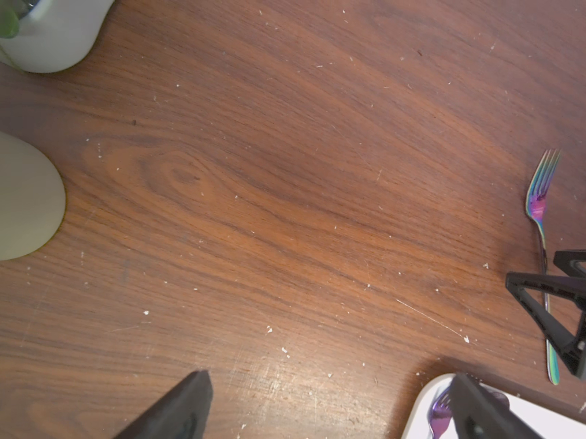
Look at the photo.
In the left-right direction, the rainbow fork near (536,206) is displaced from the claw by 22.3 cm right.
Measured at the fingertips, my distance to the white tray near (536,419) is 29.0 cm.
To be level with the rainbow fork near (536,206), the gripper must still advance 18.3 cm.
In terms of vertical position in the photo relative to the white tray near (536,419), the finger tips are further up.
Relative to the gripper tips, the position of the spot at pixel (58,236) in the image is higher.
